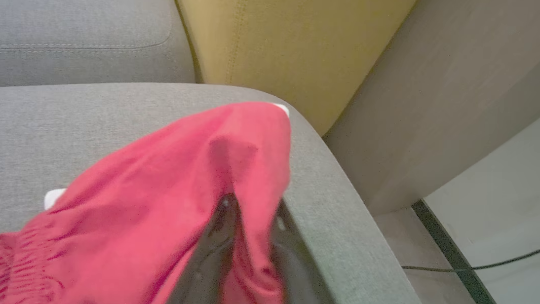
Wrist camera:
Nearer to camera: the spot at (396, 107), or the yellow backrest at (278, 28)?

the yellow backrest at (278, 28)

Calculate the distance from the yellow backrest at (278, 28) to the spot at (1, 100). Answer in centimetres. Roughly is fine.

about 32 centimetres

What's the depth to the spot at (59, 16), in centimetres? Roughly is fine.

about 33 centimetres

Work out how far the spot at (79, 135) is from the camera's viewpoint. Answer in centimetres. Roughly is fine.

about 19 centimetres

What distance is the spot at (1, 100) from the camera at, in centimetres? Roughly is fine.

about 20 centimetres

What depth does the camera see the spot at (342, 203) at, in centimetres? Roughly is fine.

about 24 centimetres

